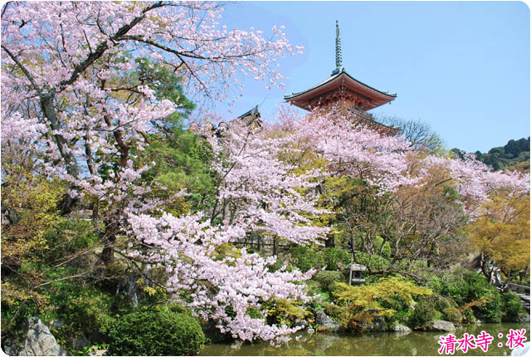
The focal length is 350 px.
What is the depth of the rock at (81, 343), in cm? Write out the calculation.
Edges: (72, 342), (89, 342)
Actual size ≈ 26.5 cm
Size in pixels = 89 − 72 = 17 px
Depth = focal length × actual size ÷ size in pixels = 350 × 26.5 ÷ 17 = 545.6 cm
